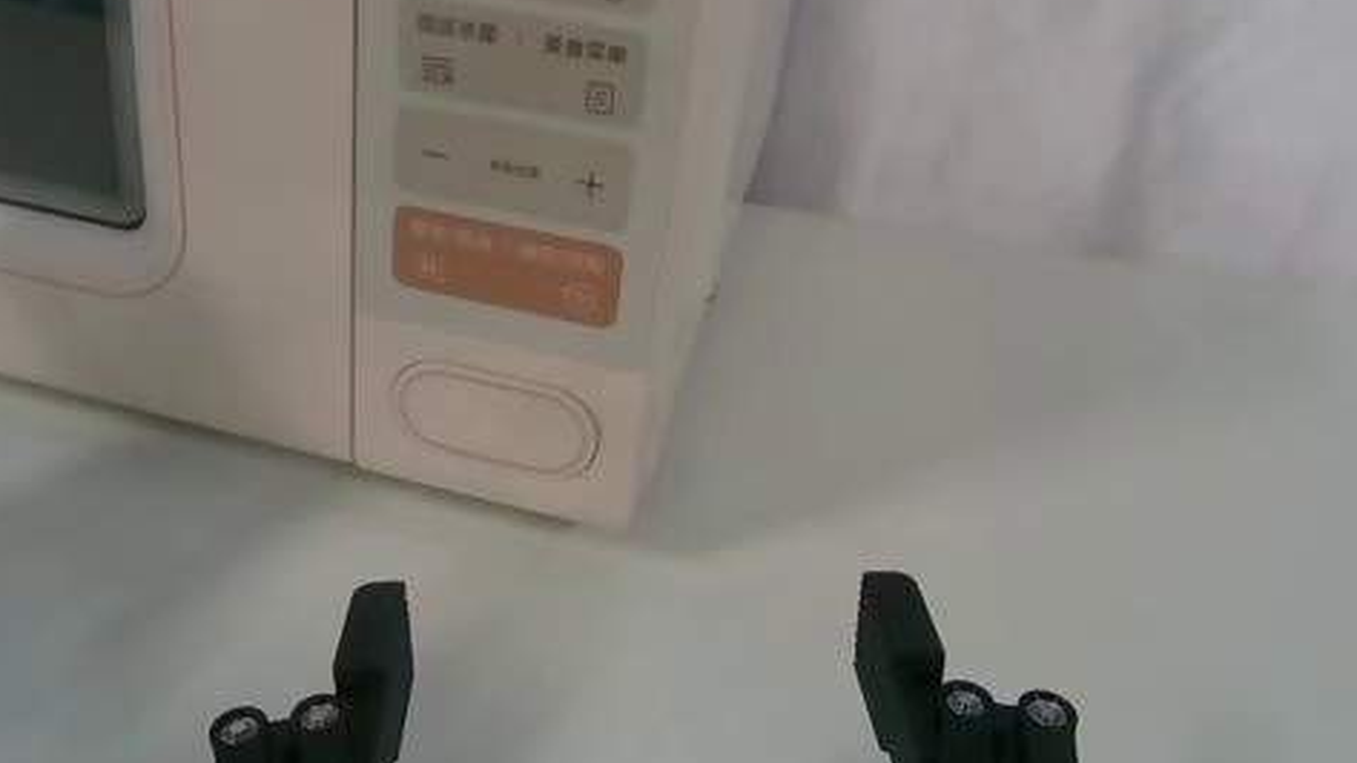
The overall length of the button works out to 5.5 cm.
